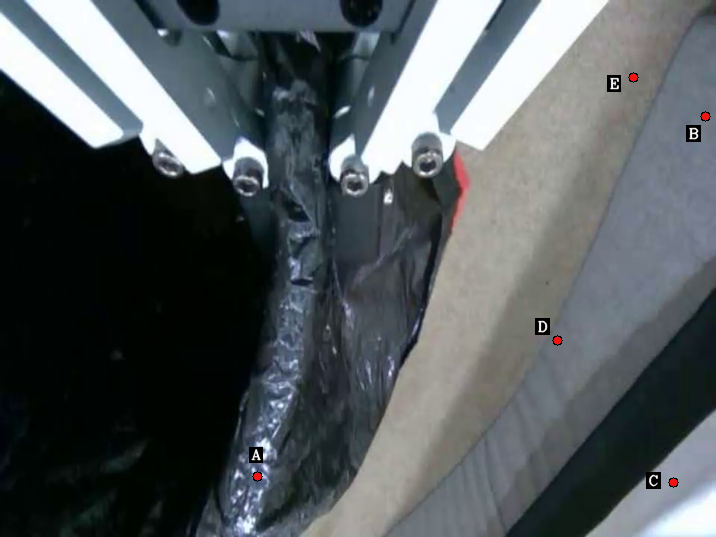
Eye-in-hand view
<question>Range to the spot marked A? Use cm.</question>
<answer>roughly 11.6 centimetres</answer>
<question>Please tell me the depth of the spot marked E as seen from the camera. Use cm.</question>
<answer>roughly 43.6 centimetres</answer>
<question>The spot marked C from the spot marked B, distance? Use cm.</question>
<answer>roughly 28.1 centimetres</answer>
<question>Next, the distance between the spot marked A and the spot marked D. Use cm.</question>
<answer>roughly 60.0 centimetres</answer>
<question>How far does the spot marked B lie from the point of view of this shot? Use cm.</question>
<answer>roughly 37.6 centimetres</answer>
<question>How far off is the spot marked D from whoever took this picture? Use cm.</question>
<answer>roughly 59.3 centimetres</answer>
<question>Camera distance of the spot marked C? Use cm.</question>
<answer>roughly 31.7 centimetres</answer>
